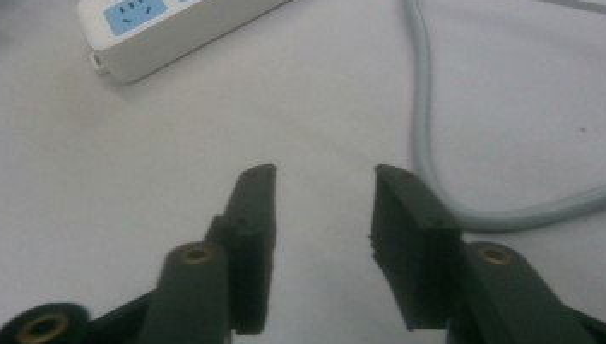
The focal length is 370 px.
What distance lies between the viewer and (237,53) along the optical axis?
9.02 inches

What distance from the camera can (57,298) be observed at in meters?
0.16

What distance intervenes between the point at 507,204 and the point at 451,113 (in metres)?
0.05

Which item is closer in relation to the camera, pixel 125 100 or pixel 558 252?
pixel 558 252

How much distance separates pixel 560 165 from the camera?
160mm

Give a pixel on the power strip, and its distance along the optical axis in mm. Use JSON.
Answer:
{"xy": [196, 11], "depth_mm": 218}

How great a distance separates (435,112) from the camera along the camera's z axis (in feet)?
0.60

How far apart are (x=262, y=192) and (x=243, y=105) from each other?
128 millimetres

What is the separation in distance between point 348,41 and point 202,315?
19.6 centimetres

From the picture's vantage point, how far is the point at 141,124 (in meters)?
0.21

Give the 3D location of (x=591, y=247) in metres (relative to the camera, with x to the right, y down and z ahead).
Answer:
(0.107, 0.028, 0.141)

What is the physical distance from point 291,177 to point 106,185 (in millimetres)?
98

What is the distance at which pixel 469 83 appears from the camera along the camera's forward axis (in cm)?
18.9

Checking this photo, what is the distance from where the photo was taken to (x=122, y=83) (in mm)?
231

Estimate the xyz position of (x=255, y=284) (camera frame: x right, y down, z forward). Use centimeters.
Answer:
(-0.9, 2.2, 7.3)

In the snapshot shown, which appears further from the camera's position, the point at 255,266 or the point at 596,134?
the point at 596,134

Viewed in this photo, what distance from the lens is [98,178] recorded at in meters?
0.19

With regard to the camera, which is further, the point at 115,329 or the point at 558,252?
the point at 558,252
